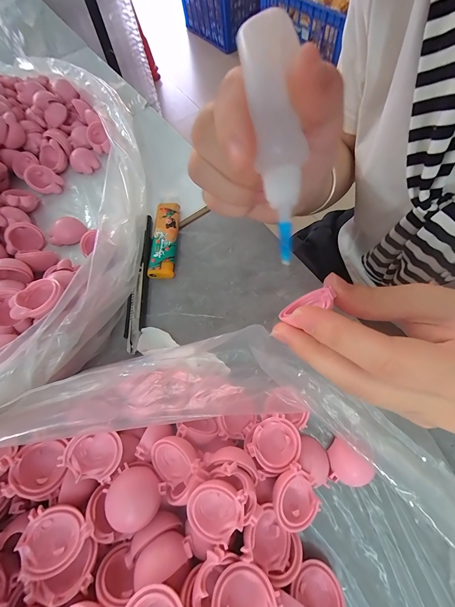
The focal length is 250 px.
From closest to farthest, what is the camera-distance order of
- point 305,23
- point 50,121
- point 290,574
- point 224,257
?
point 290,574 → point 224,257 → point 50,121 → point 305,23

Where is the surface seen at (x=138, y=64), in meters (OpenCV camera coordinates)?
(-0.469, -1.253, 1.332)

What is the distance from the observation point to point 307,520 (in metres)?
0.143

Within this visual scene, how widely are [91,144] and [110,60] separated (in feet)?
3.535

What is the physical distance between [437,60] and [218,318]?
0.215 meters

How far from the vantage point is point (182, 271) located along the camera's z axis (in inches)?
9.19

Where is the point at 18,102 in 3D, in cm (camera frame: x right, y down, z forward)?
(-25.0, -24.1, 30.4)

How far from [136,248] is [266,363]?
5.81 inches

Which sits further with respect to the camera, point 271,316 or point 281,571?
point 271,316

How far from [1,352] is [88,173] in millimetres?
221

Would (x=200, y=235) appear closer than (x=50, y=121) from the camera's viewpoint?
Yes

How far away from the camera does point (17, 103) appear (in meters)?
0.303

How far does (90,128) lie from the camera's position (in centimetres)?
28.8

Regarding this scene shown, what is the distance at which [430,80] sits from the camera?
157mm

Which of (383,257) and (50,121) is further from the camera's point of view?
(50,121)

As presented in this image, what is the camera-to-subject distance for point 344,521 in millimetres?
156

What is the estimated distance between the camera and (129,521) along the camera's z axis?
134mm

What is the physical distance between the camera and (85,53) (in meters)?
0.430

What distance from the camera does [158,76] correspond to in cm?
183.1

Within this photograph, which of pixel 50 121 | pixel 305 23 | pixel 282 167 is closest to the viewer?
pixel 282 167

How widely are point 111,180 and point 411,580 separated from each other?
36.2 centimetres

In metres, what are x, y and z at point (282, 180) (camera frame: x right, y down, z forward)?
(0.024, -0.053, 0.110)

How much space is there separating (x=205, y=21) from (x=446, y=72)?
2744 millimetres
